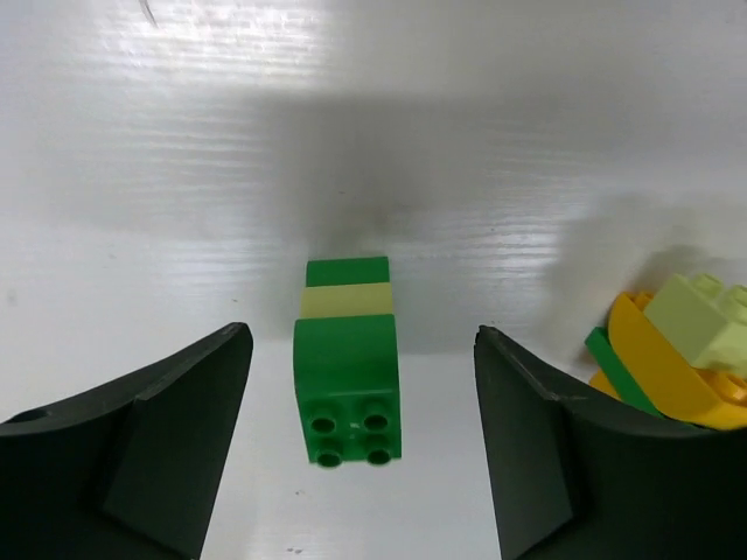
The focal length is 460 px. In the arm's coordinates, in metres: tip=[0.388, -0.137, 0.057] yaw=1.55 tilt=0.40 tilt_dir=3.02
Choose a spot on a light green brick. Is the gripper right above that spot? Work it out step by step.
Light green brick: at (702, 317)
Where the gripper would land: (354, 335)
Error right in the image ~ 0.115 m
Error up in the image ~ 0.004 m
Image right, in the arm's axes = (cos(yaw), sin(yaw)) = (cos(1.55), sin(1.55)) = (0.021, 1.000)
Image up, in the arm's axes = (-sin(yaw), cos(yaw)) = (-1.000, 0.021)
Move = error right * image right + error up * image up = 0.115 * (0.021, 1.000) + 0.004 * (-1.000, 0.021) = (-0.002, 0.115) m
Target = tip + move = (0.388, -0.137) + (-0.002, 0.115) = (0.386, -0.022) m
Distance to move = sqrt((-0.002)**2 + 0.115**2) = 0.115 m
Lined up (within 0.02 m)? 0.115 >= 0.02, so no
